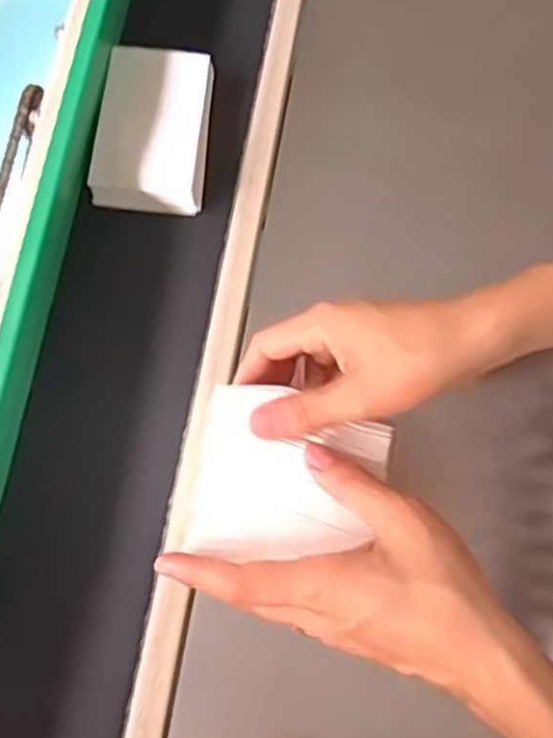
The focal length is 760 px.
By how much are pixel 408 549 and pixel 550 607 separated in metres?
0.23

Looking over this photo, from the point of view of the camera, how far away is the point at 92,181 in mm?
481

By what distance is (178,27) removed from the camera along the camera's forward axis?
53.9 centimetres

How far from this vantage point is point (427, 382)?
0.38m

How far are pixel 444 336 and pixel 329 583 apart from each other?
130 millimetres

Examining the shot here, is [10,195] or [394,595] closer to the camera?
[394,595]

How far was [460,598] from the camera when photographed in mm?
353

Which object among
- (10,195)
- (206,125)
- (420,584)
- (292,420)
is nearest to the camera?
(420,584)

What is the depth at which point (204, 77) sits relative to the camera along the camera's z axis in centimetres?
49.4

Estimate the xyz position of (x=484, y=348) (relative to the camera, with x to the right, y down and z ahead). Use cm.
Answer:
(10.2, -1.1, 37.5)

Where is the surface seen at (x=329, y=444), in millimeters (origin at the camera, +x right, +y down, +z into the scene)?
(29, 40, 427)

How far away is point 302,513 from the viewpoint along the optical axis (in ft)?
1.37

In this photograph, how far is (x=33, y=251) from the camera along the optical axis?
463 mm

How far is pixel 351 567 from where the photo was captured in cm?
37.6

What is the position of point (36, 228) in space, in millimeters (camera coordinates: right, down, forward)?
(-150, -88, 465)

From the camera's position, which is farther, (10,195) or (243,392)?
(10,195)

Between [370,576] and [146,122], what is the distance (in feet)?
1.02

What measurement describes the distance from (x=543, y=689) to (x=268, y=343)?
0.21m

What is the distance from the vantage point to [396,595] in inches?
14.31

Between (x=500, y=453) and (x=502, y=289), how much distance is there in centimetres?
27.6

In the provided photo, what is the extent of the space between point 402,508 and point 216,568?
3.78 inches

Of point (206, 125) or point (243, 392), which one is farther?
point (206, 125)

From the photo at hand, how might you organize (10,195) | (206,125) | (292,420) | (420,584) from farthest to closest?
(10,195)
(206,125)
(292,420)
(420,584)
